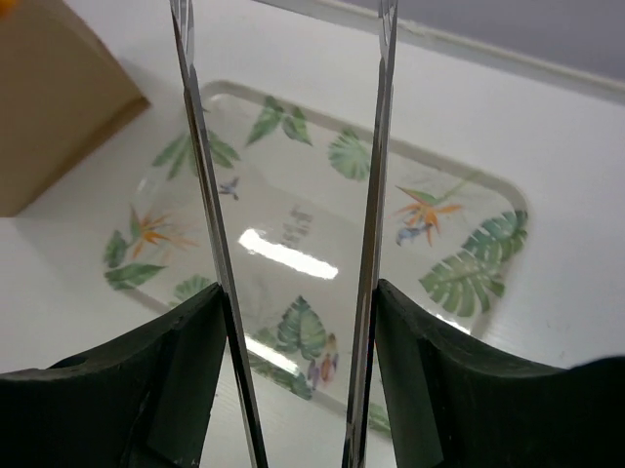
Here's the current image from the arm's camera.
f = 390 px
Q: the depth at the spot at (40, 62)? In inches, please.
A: 15.7 inches
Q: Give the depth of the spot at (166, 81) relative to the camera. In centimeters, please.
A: 54.8 centimeters
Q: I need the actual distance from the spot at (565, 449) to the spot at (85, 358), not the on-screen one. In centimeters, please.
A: 8.2 centimeters
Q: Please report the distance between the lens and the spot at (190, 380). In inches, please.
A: 3.9 inches
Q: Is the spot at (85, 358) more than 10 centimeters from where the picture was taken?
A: Nope
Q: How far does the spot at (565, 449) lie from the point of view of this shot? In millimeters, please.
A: 40 millimeters
